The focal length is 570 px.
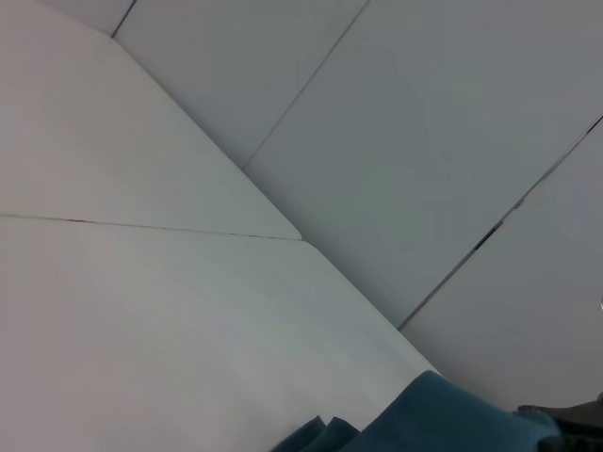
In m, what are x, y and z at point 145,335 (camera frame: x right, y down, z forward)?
(-0.111, 0.079, 0.429)

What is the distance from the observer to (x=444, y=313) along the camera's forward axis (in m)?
0.85

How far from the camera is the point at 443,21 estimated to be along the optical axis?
0.83 m

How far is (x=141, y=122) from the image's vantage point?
812 millimetres

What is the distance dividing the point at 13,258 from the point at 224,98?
2.149ft

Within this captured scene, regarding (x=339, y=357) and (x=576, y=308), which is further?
(x=576, y=308)

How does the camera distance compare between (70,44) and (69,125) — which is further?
(70,44)

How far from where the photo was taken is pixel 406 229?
86.9 cm

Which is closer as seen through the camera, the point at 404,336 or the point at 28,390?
the point at 28,390

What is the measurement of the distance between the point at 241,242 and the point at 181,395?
32.1cm

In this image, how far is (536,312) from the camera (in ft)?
2.60

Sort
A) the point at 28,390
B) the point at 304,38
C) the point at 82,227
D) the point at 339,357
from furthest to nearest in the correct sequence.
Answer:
1. the point at 304,38
2. the point at 339,357
3. the point at 82,227
4. the point at 28,390

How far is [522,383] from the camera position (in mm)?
803

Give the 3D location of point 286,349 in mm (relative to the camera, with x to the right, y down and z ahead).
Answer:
(-8, 117, 561)

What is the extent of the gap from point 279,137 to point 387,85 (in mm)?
198

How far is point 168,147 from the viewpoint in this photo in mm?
807

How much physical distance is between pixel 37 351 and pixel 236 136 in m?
0.69

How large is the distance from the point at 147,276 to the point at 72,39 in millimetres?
570

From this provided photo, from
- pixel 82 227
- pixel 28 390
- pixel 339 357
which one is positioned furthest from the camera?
pixel 339 357

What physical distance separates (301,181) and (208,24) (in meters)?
0.33

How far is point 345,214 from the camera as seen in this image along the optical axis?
2.988 feet

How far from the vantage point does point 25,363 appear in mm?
334

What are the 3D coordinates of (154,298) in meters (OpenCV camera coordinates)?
(-0.117, 0.057, 0.477)
